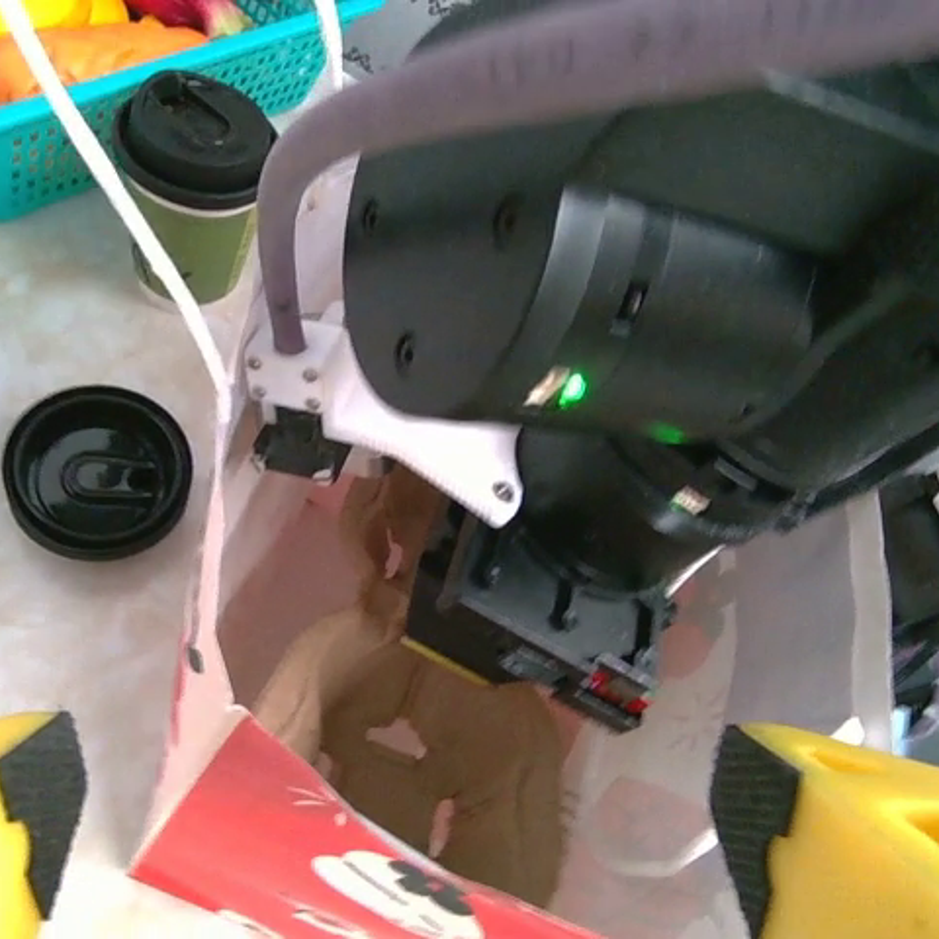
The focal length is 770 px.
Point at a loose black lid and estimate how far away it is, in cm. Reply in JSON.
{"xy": [96, 470], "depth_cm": 39.5}
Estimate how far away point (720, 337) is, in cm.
10.8
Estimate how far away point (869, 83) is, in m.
0.09
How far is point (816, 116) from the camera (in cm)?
8.5
